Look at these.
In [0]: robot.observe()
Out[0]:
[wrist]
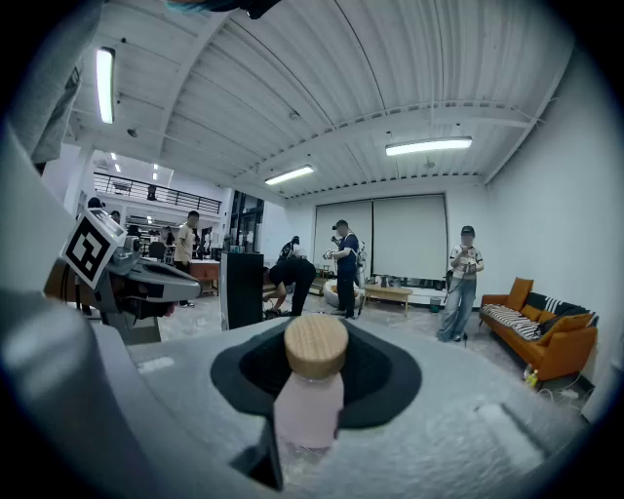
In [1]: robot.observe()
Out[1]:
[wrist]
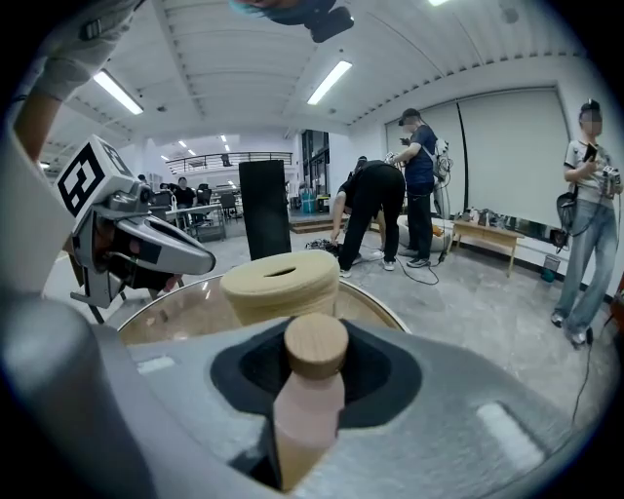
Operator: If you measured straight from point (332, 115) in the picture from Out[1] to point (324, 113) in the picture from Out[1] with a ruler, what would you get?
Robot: 24 centimetres
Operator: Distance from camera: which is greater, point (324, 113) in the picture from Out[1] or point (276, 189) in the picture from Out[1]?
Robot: point (324, 113) in the picture from Out[1]
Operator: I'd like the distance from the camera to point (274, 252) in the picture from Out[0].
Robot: 534 centimetres
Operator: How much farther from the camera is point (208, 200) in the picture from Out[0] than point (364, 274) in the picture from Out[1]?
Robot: 494 centimetres
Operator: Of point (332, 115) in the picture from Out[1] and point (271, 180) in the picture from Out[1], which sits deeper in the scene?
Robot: point (332, 115) in the picture from Out[1]
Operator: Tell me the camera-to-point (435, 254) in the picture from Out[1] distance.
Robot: 172 centimetres
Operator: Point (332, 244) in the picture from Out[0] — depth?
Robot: 435 centimetres
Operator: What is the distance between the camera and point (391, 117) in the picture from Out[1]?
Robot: 252 centimetres
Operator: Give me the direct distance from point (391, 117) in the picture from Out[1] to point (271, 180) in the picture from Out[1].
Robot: 342 centimetres
